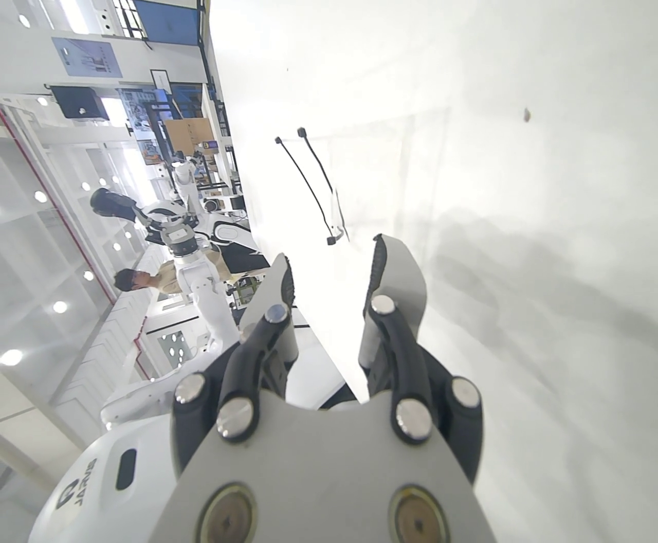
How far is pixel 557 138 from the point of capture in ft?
0.250

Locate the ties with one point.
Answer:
[308,187]

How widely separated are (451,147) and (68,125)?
22.392 ft

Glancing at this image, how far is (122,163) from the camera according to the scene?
4675 millimetres

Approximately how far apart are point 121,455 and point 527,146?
0.713m

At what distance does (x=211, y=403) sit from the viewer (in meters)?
0.064

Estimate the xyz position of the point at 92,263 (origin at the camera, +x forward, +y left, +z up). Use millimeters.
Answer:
(4347, 4649, -96)

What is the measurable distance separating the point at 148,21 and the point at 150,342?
18.784ft

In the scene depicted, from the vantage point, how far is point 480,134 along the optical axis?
9.6 centimetres

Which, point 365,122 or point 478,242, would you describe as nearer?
point 478,242

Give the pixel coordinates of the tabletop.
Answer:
(462, 155)

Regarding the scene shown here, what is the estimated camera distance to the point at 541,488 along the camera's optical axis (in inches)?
4.15

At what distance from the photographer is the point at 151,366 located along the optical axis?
4.854 meters

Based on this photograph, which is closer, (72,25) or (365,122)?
(365,122)

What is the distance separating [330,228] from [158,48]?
20.099 ft

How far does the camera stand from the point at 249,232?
2.037 meters

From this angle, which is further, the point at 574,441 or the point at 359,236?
the point at 359,236

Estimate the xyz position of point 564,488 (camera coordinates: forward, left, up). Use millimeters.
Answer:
(96, -97, -97)

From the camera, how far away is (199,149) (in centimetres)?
150.4
